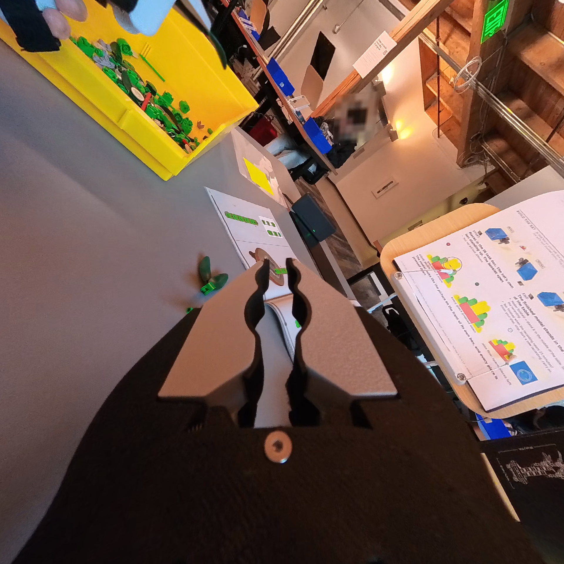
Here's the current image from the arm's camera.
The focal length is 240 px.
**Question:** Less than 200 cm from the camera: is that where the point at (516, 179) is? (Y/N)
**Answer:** N

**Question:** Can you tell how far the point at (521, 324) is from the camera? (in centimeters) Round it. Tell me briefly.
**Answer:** Approximately 39 cm.

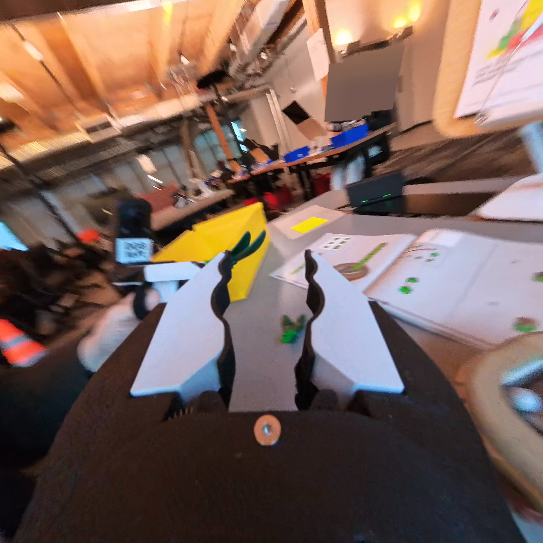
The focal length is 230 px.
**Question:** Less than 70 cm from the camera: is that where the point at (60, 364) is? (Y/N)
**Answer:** Y

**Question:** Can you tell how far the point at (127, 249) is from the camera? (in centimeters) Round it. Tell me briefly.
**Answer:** Approximately 29 cm.

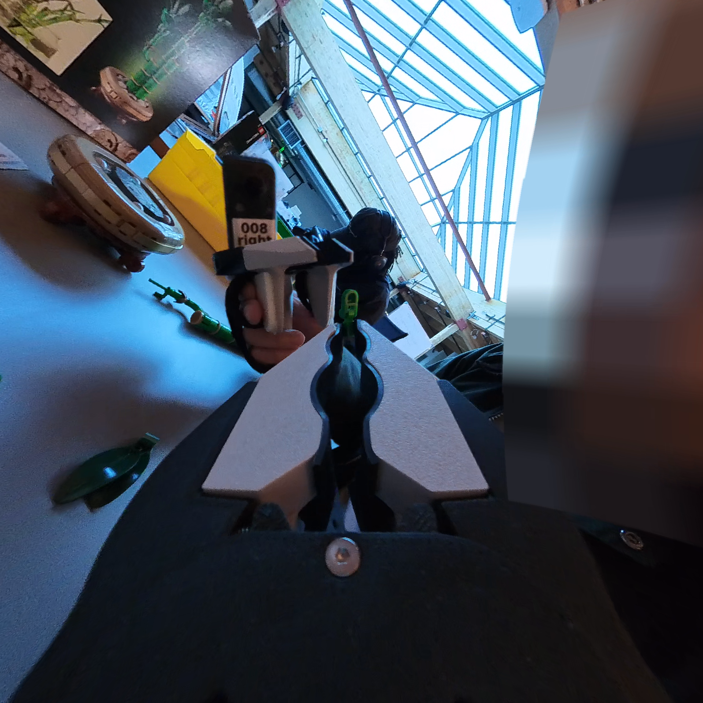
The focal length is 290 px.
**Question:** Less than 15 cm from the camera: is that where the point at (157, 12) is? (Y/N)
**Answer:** N

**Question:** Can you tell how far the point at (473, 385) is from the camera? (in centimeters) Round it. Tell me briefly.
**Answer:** Approximately 38 cm.

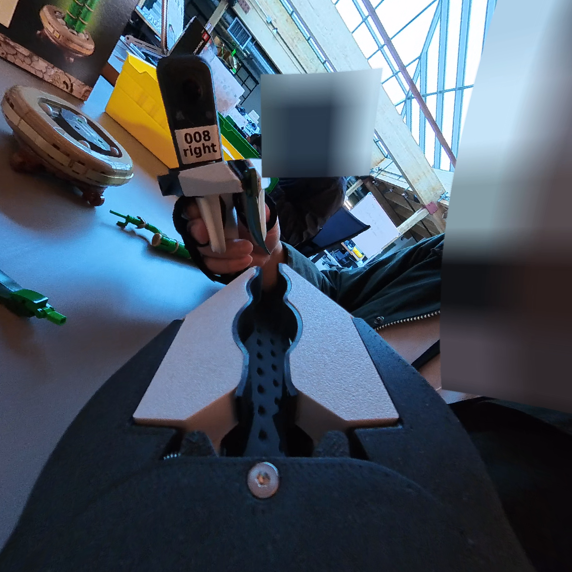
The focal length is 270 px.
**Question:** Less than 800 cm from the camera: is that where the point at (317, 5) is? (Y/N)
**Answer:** Y

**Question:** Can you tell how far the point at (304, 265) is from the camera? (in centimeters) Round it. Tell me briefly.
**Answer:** Approximately 36 cm.

